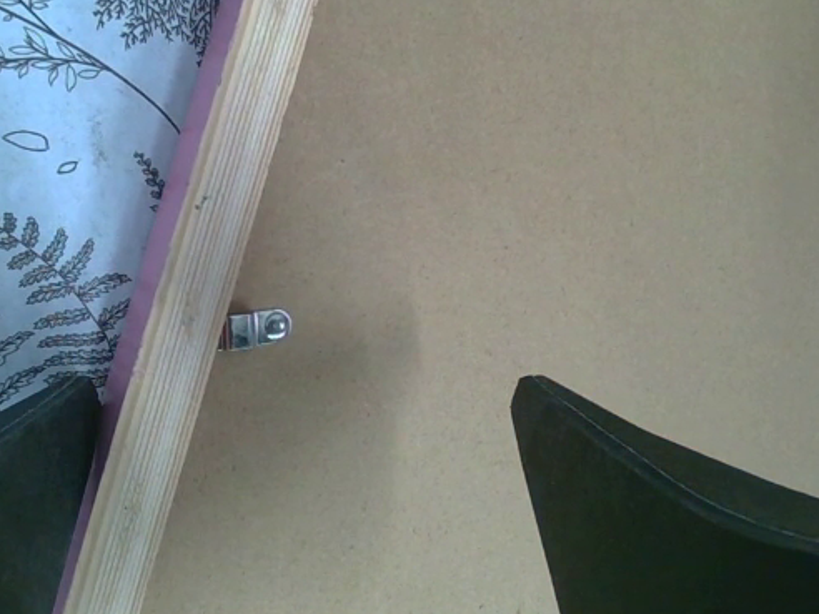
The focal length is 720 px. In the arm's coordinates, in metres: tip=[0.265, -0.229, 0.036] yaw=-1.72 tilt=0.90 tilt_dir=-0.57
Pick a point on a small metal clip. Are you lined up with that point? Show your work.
Small metal clip: at (255, 328)
Spot straight below the gripper: (271, 368)
Offset right in the image ≈ -0.005 m
Offset up in the image ≈ 0.009 m
Image right, in the arm's axes = (cos(yaw), sin(yaw)) = (cos(-1.72), sin(-1.72)) = (-0.149, -0.989)
Image up, in the arm's axes = (-sin(yaw), cos(yaw)) = (0.989, -0.149)
Move = offset right × image right + offset up × image up = -0.005 × (-0.149, -0.989) + 0.009 × (0.989, -0.149) = (0.010, 0.004) m
Goal = tip + move = (0.265, -0.229) + (0.010, 0.004) = (0.275, -0.225) m
Length of the move = √(0.010² + 0.004²) = 0.011 m
Lined up (within 0.02 m)? 0.011 < 0.02, so yes
